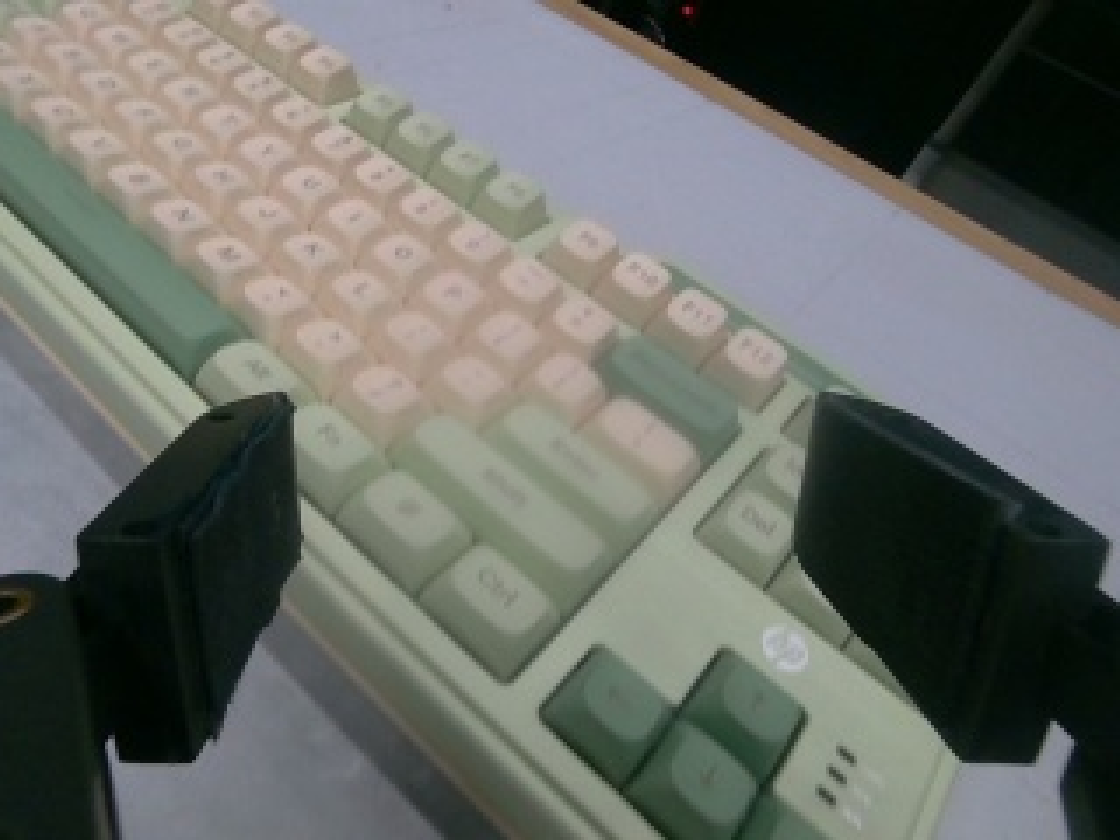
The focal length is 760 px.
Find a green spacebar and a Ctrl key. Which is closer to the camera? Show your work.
Green spacebar: at (120, 264), depth: about 17.8 cm
Ctrl key: at (488, 603), depth: about 14.0 cm
Compare the depths: 14.0 < 17.8
Closer: Ctrl key
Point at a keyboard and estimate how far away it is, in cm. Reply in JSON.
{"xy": [239, 229], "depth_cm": 19.9}
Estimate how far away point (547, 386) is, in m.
0.181
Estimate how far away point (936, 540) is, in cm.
7.8
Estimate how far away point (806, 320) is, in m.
0.293
